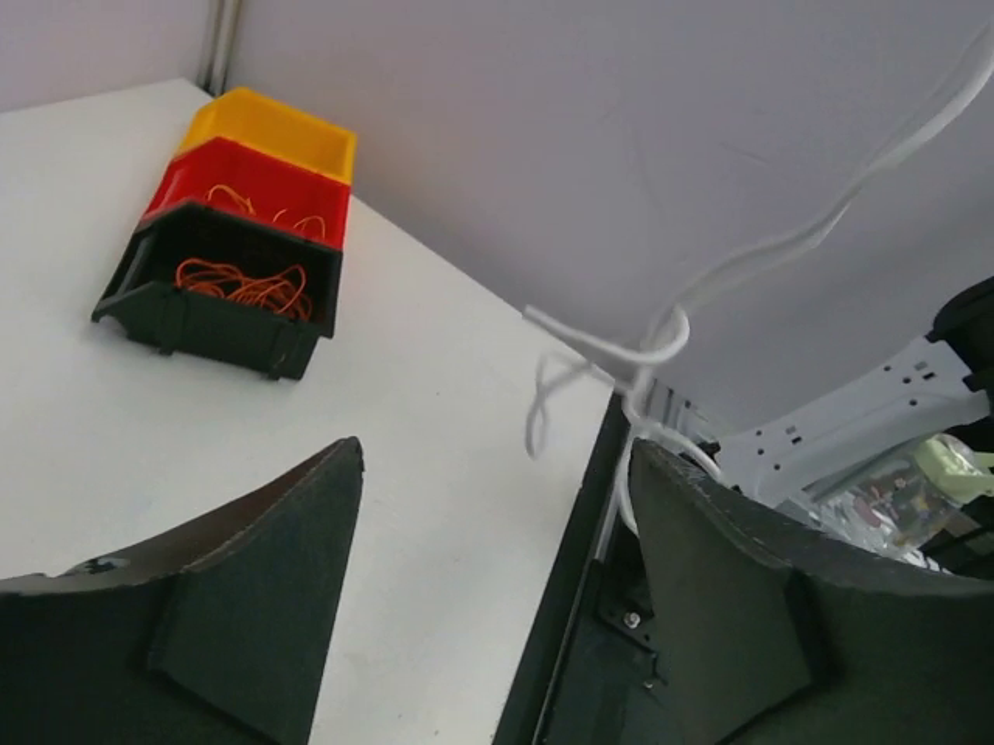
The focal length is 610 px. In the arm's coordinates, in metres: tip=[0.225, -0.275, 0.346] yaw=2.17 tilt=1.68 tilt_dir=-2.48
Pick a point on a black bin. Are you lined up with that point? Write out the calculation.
Black bin: pixel (166, 317)
Going straight down, the gripper lands: below the picture
Error right in the picture ≈ -0.148 m
Error up in the picture ≈ 0.288 m
Picture right, in the arm's axes = (cos(yaw), sin(yaw)) = (cos(2.17), sin(2.17)) = (-0.564, 0.826)
Picture up, in the arm's axes = (-sin(yaw), cos(yaw)) = (-0.826, -0.564)
Move = error right * picture right + error up * picture up = -0.148 * (-0.564, 0.826) + 0.288 * (-0.826, -0.564) = (-0.154, -0.285) m
Goal = tip + move = (0.225, -0.275) + (-0.154, -0.285) = (0.071, -0.560) m
Length of the move = sqrt((-0.154)^2 + (-0.285)^2) = 0.324 m
Lined up (within 0.02 m)? 0.324 >= 0.02, so no
